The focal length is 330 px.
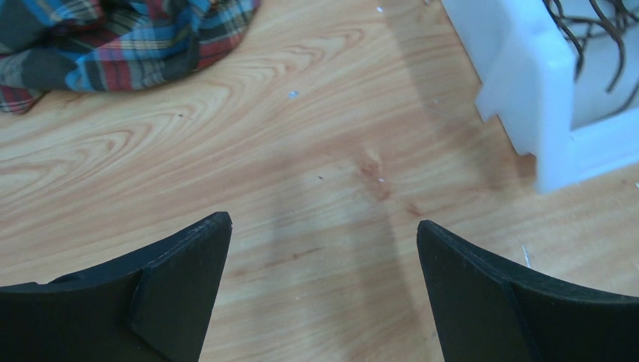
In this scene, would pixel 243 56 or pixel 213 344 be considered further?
pixel 243 56

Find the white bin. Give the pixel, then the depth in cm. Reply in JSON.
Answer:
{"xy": [542, 113], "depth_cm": 12.7}

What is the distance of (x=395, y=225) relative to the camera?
7.48 inches

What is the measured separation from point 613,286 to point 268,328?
18.5cm

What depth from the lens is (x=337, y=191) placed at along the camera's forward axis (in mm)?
202

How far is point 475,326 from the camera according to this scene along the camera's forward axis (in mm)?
91

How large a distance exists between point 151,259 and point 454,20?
0.685 ft

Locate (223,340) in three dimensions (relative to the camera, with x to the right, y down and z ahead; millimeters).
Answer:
(-62, 96, 198)

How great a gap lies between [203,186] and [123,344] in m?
0.158

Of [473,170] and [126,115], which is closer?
[473,170]

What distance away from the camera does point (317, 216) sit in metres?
0.201

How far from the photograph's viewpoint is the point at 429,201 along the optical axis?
189 millimetres

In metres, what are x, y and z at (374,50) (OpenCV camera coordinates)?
(0.033, -0.089, 0.216)

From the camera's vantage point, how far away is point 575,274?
0.544 ft

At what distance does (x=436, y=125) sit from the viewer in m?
0.197

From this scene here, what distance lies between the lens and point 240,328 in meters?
0.197

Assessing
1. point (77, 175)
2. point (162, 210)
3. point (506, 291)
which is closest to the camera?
point (506, 291)

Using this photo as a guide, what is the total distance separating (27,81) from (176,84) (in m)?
0.112
